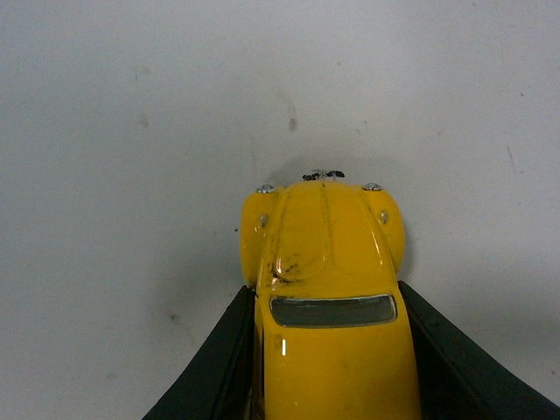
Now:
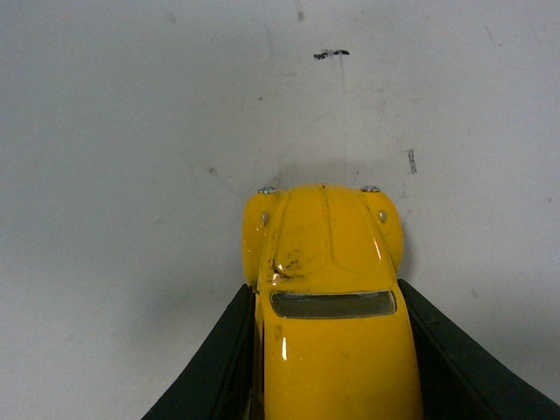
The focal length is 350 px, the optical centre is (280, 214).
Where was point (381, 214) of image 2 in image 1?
moved
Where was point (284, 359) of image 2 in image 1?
moved
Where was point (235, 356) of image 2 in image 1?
on the gripper
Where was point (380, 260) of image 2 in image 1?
moved
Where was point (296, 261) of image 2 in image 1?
moved
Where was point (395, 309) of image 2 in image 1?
on the gripper
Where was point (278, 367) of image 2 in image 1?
moved
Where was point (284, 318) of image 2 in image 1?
moved
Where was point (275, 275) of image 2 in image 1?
moved
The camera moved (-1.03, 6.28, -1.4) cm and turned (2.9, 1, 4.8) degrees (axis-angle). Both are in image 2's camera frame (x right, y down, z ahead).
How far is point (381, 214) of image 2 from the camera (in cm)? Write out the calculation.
In image 1: it moved, so can't triangulate
Depth by eye ≈ 9.9 cm
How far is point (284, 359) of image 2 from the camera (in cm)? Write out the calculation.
In image 1: it moved, so can't triangulate
Depth by eye ≈ 7.4 cm
